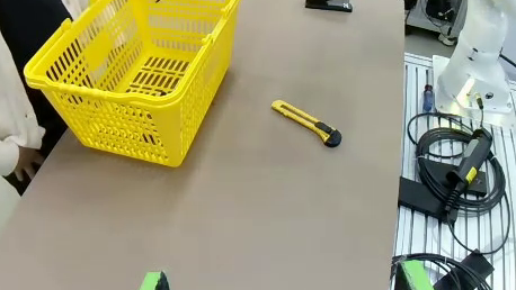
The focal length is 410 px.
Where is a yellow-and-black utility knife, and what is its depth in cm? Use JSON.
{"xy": [331, 136], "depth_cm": 68.9}
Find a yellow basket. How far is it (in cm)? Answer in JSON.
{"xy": [131, 73], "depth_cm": 77.8}
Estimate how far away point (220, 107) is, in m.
0.741
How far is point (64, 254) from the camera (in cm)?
54.3
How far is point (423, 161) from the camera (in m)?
0.842
